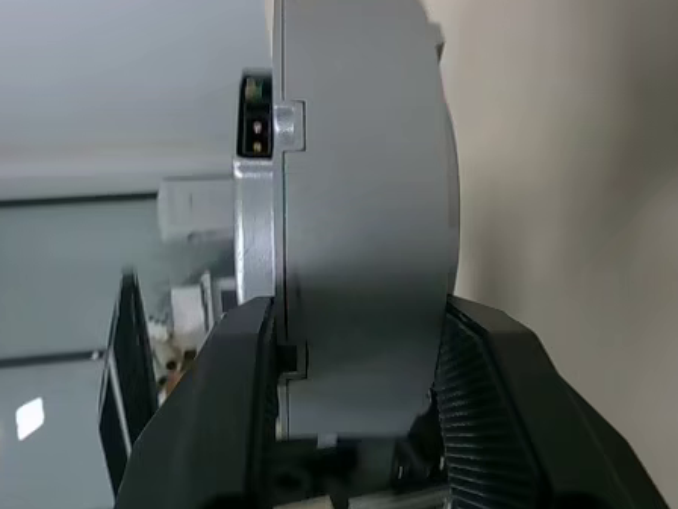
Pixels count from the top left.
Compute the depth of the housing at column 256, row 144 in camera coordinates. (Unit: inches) about 4.0 in
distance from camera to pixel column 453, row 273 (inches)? about 3.6 in
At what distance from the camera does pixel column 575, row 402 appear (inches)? about 2.8 in
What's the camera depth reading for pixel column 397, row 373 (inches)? about 3.8 in
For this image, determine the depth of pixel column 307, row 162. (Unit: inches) about 3.5 in
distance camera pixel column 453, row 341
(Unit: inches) about 3.4 in
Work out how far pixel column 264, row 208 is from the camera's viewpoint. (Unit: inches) about 3.9 in
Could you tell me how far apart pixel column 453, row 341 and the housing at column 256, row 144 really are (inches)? about 1.8 in
